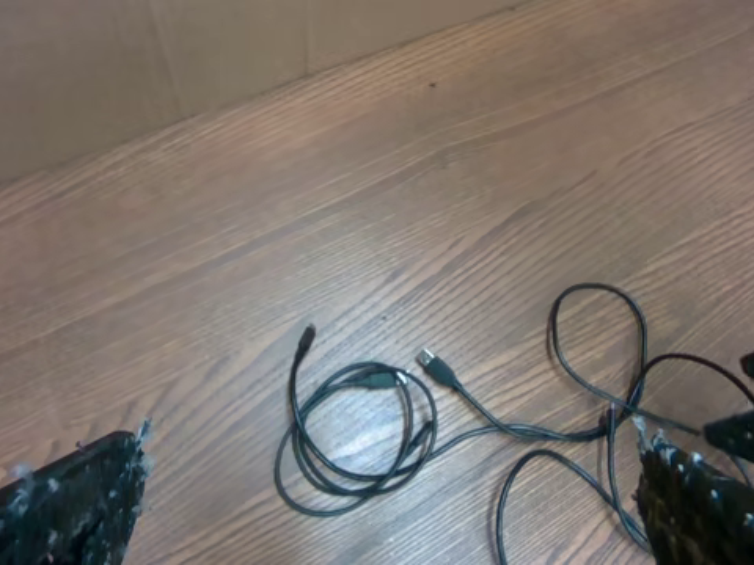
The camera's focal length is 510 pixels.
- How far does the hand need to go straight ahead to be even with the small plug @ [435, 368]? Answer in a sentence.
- The gripper's remaining advance to be level with the small plug @ [435, 368] is 31.8 cm.
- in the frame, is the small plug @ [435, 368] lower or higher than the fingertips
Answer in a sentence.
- The small plug @ [435, 368] is higher in the frame.
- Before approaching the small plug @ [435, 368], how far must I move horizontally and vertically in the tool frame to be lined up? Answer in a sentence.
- In the tool frame, pointing the fingers straight at the small plug @ [435, 368] calls for a shift of 3.5 cm right and 20.5 cm down.
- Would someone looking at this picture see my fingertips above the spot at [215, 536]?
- Yes.
